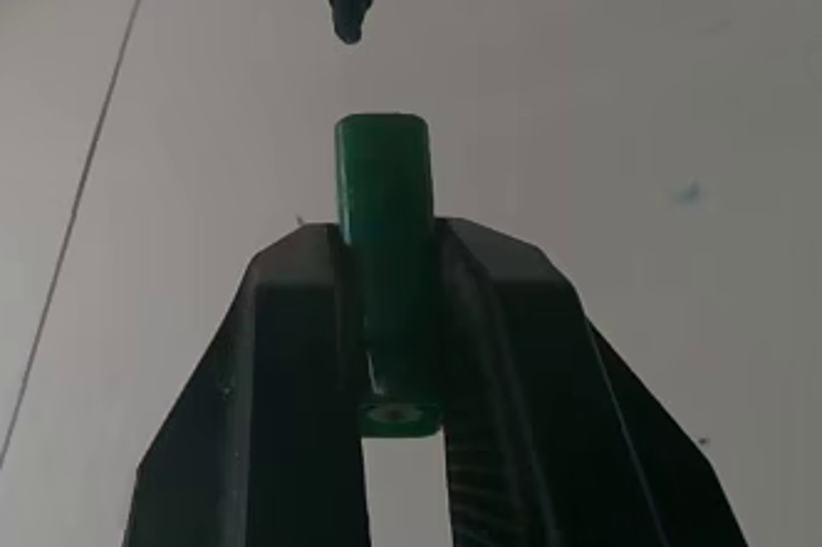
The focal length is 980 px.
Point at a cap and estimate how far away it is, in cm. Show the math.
Position in the image: (387, 226)
Endpoints: (379, 115), (403, 436)
Apparent span = √((403 - 379)² + (436 - 115)²) = 322 px
Actual span ≈ 3.2 cm
Distance = focal length · actual span / apparent span = 980 · 3.2 / 322 = 9.7 cm
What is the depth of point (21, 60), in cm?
40.1
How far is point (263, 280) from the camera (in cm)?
8.1
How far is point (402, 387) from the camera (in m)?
0.09
